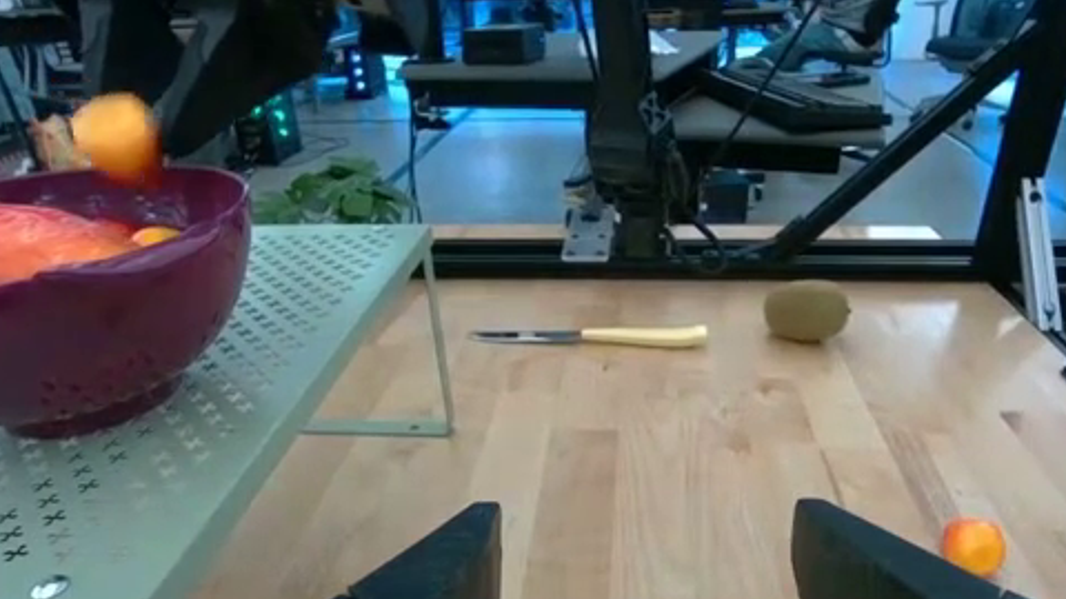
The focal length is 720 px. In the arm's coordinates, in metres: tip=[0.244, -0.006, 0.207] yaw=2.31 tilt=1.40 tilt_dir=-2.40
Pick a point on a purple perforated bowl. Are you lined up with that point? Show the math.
Purple perforated bowl: pixel (45, 356)
Where the gripper would land if lowered vertically: below the image
Error right in the image ≈ -0.168 m
Error up in the image ≈ 0.103 m
Image right, in the arm's axes = (cos(yaw), sin(yaw)) = (cos(2.31), sin(2.31)) = (-0.674, 0.739)
Image up, in the arm's axes = (-sin(yaw), cos(yaw)) = (-0.739, -0.674)
Move = error right * image right + error up * image up = -0.168 * (-0.674, 0.739) + 0.103 * (-0.739, -0.674) = (0.037, -0.194) m
Target = tip + move = (0.244, -0.006) + (0.037, -0.194) = (0.281, -0.200) m
Length of the move = sqrt(0.037^2 + (-0.194)^2) = 0.197 m
Lined up (within 0.02 m)? 0.197 >= 0.02, so no
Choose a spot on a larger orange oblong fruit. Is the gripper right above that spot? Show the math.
Larger orange oblong fruit: pixel (114, 123)
Where the gripper would land if lowered vertically: below the image
Error right in the image ≈ -0.186 m
Error up in the image ≈ 0.200 m
Image right, in the arm's axes = (cos(yaw), sin(yaw)) = (cos(2.31), sin(2.31)) = (-0.674, 0.739)
Image up, in the arm's axes = (-sin(yaw), cos(yaw)) = (-0.739, -0.674)
Move = error right * image right + error up * image up = -0.186 * (-0.674, 0.739) + 0.200 * (-0.739, -0.674) = (-0.022, -0.272) m
Target = tip + move = (0.244, -0.006) + (-0.022, -0.272) = (0.222, -0.278) m
Length of the move = sqrt((-0.022)^2 + (-0.272)^2) = 0.273 m
Lined up (within 0.02 m)? 0.273 >= 0.02, so no
